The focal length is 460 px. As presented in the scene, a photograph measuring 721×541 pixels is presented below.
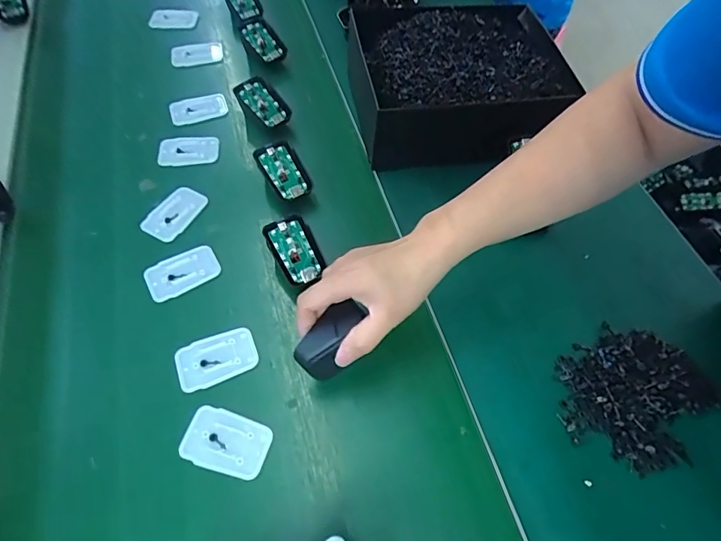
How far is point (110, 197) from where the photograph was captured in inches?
22.34

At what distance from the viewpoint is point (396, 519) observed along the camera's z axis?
35.8 centimetres

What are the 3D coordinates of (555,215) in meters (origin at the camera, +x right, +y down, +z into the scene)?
(0.155, -0.044, 0.363)

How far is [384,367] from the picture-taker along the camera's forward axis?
416 millimetres

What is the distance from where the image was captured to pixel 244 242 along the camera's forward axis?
1.581 feet

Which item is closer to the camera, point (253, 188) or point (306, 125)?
point (253, 188)

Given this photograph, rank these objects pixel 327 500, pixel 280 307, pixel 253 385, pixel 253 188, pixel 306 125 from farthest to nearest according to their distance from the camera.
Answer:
pixel 306 125, pixel 253 188, pixel 280 307, pixel 253 385, pixel 327 500

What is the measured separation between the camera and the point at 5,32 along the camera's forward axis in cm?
62.9

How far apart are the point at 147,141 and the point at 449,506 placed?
0.52 metres

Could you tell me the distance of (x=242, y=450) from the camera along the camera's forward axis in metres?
0.37

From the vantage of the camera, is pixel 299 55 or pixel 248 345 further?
pixel 299 55

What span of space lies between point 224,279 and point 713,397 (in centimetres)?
46.0

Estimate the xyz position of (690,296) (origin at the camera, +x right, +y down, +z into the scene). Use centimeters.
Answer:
(33.6, 2.6, 46.5)

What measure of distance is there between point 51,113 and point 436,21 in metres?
0.47

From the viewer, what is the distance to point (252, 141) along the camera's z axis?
0.59 metres

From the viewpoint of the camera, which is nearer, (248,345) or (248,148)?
(248,345)

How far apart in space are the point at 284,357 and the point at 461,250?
18.9cm

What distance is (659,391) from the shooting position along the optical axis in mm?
394

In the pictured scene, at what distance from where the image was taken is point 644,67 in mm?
309

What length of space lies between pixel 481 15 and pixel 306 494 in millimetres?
574

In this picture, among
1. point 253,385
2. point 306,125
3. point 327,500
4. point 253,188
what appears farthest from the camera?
point 306,125

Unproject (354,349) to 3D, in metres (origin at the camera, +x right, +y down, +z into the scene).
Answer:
(-0.005, 0.060, 0.349)

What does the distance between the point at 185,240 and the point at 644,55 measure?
1.411ft
